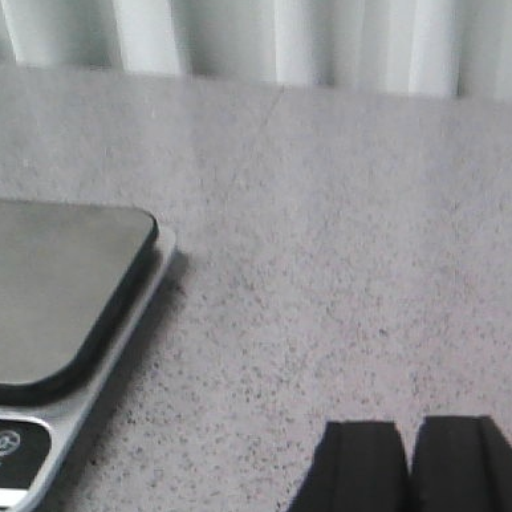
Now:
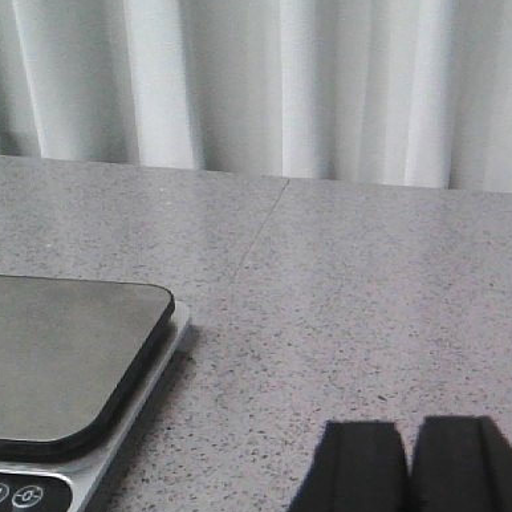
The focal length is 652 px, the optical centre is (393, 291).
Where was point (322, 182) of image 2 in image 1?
[320, 90]
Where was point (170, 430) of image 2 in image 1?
[158, 367]
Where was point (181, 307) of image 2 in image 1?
[166, 232]
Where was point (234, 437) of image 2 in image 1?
[226, 374]
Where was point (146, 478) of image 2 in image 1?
[133, 419]
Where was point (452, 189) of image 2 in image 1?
[461, 97]
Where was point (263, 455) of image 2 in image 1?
[257, 394]
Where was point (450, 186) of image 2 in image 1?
[458, 94]
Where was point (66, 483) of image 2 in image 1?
[45, 428]
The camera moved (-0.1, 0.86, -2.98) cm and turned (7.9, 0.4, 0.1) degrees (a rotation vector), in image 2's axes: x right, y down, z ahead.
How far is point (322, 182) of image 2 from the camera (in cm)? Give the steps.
Same point in image 1: (320, 90)
Lens distortion: small
With the camera's turn undone = (320, 90) rotated by (-7.9, -0.4, -0.1) degrees = (318, 185)
Parallax in x = 318 − 322 = -4 px, too small to triangulate
Depth ≈ 68.9 cm
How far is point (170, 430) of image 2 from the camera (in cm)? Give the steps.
Same point in image 1: (158, 367)
Lens distortion: small
With the camera's turn undone = (158, 367) rotated by (-7.9, -0.4, -0.1) degrees = (147, 461)
Parallax in y = 461 − 430 = 31 px
Pixels from centre = 461 − 291 = 170 px
Depth = (focal length × move down − pixels from centre × move ahead) / parallax = (652 × 0.86 − 170 × (-2.98)) / 31 = (560.72 − (-506.6)) / 31 = 1067.32 / 31 = 34.4 cm
